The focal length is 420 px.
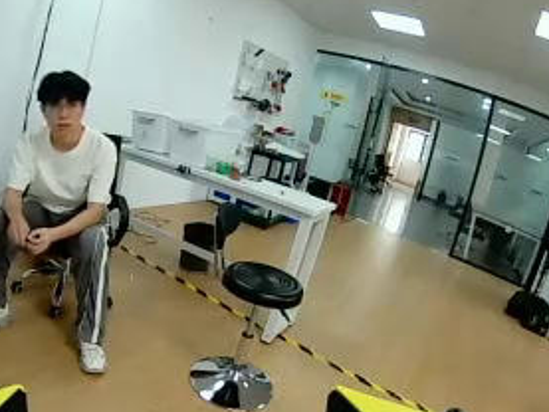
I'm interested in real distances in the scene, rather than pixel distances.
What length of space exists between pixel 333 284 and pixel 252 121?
247.9 cm

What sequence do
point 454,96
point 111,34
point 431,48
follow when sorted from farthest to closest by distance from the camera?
point 454,96 → point 431,48 → point 111,34

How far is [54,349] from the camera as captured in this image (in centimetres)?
154.5

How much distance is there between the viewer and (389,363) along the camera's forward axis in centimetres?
230.0

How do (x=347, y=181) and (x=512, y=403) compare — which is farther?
(x=347, y=181)

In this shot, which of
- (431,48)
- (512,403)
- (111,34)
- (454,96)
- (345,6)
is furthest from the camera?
(454,96)

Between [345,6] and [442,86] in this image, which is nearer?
[345,6]

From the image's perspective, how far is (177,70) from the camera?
3618mm

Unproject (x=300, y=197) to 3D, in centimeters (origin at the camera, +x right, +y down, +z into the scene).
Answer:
(14.1, -4.9, 225.8)

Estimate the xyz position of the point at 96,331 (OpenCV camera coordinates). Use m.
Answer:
(-0.720, 0.519, 1.545)

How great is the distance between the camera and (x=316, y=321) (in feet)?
8.498

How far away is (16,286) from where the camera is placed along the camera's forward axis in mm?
1879

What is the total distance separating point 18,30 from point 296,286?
2.268 meters

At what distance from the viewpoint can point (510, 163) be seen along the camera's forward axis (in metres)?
5.432

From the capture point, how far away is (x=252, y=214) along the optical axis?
4470mm

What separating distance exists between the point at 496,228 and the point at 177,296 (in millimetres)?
4985

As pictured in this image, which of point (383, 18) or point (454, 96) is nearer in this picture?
point (383, 18)

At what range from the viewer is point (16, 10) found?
2072mm

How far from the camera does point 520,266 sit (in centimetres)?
533.3

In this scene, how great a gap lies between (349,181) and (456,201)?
165.2 centimetres

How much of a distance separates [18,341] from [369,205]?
16.923 feet

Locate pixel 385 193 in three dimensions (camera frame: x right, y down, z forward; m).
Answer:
(1.680, -0.211, 6.137)

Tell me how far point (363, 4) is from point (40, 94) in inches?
160.60
